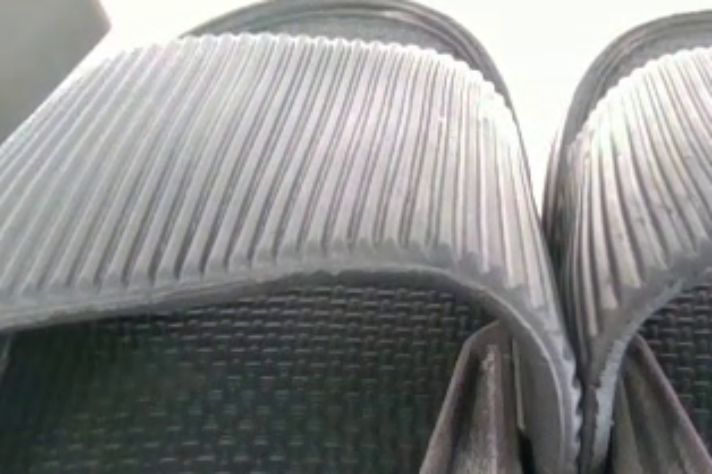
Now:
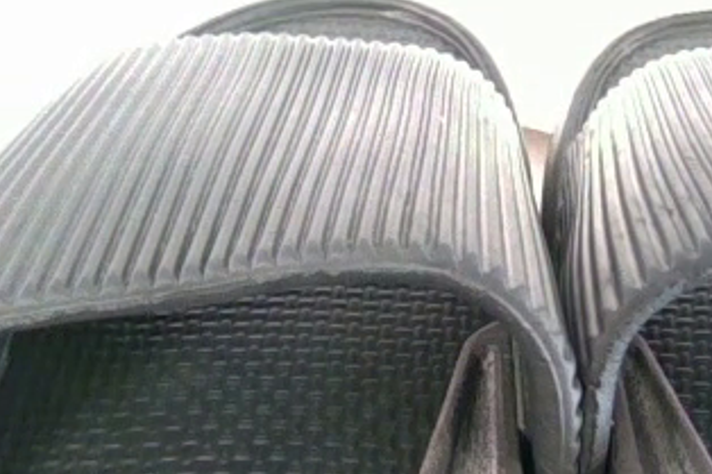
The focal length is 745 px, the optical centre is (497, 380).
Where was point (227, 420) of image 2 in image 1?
moved
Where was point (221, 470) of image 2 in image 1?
moved
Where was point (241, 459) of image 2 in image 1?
moved
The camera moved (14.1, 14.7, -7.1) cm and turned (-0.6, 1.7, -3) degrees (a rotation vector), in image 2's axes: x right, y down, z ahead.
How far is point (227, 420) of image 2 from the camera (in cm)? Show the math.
Match in image 1: it moved, so can't triangulate
Estimated depth ≈ 11.5 cm
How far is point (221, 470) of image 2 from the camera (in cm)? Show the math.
Match in image 1: it moved, so can't triangulate
Estimated depth ≈ 11.2 cm
